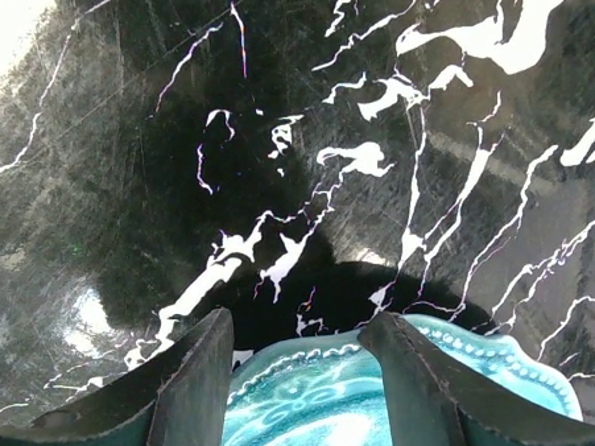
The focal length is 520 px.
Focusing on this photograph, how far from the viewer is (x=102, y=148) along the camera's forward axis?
0.436 feet

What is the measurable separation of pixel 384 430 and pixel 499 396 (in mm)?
107

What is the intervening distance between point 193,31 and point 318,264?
2.94 inches

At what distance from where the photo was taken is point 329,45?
0.14 m

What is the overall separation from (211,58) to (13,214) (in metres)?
0.06

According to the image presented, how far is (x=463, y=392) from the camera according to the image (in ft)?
0.28

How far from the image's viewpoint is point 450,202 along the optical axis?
6.55 inches

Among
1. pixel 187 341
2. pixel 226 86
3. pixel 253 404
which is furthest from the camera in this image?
pixel 253 404

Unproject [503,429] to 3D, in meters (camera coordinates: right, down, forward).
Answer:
(0.027, 0.027, 0.065)

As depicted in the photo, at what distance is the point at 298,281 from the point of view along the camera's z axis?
0.529 feet

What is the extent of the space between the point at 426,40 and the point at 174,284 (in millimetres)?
100

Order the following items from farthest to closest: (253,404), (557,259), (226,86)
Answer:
(557,259) > (253,404) > (226,86)

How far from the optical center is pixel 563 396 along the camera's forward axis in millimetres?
203

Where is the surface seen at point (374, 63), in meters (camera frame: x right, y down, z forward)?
(0.021, -0.044, 0.145)

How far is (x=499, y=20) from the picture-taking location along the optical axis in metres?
0.15

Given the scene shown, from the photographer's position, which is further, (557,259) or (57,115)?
(557,259)

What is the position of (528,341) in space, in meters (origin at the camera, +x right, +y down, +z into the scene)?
(0.092, 0.047, 0.199)

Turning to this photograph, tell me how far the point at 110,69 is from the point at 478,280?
0.14m

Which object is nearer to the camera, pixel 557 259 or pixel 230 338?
pixel 230 338

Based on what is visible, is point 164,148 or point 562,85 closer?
point 164,148

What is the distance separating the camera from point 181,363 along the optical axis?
100 millimetres

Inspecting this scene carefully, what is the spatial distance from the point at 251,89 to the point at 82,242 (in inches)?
2.39

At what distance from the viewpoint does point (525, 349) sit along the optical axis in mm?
200
